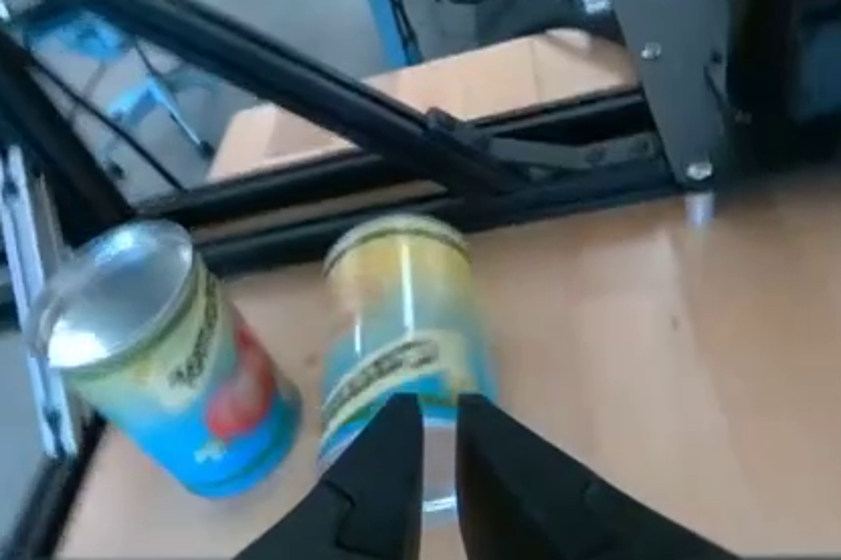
> If this image were projected onto a thin screen and watched from behind the screen, would the blue tomato can at <407, 348> appear to the right or left of the small blue-lidded can at <136, 328>?
left
> Suppose the small blue-lidded can at <136, 328> was accidentally set down in the blue tomato can at <407, 348>'s spot. To return it, should it go right or left in this view?
left
